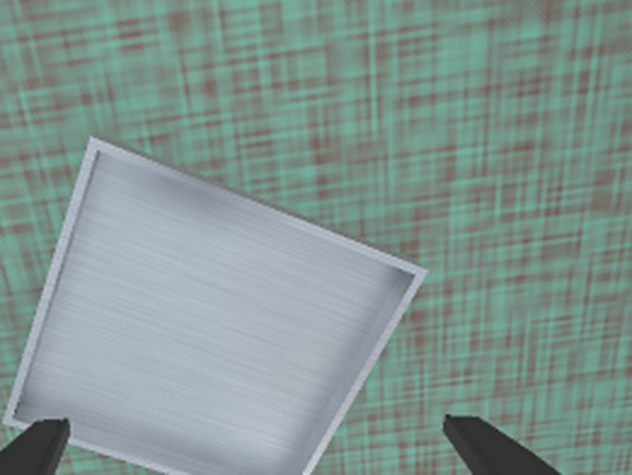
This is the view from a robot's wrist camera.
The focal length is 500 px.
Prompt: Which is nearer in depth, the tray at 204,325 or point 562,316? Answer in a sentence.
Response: Of the two, the tray at 204,325 and point 562,316, the one nearest the camera is the tray at 204,325.

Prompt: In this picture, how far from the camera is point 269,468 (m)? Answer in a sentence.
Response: From the lens, point 269,468 is about 0.265 m away.

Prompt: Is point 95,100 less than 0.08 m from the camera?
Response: no

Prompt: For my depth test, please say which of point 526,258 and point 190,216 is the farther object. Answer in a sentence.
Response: Between point 526,258 and point 190,216, the object deeper in the scene is point 526,258.

